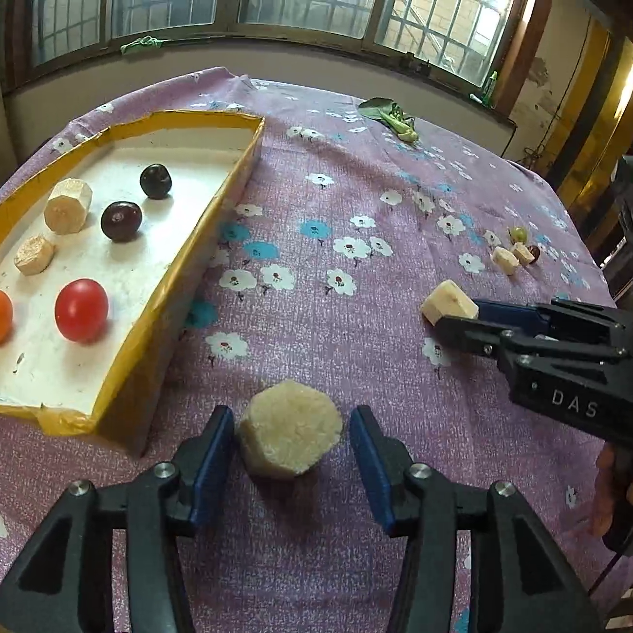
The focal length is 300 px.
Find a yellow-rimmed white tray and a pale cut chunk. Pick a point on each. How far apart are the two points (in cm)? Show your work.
Yellow-rimmed white tray: pixel (198, 228), depth ≈ 11.8 cm
Pale cut chunk: pixel (290, 441), depth ≈ 9.6 cm
Difference across the image ≈ 9.0 cm
Depth difference = 11.8 - 9.6 = 2.2 cm
Straight-line distance = √(difference across the image² + depth difference²) = √(9.0² + 2.2²) = 9.3 cm
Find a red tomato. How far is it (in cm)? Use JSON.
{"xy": [81, 316], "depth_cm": 11.6}
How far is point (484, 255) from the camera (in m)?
0.234
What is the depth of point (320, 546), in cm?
10.2
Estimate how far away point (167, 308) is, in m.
0.103
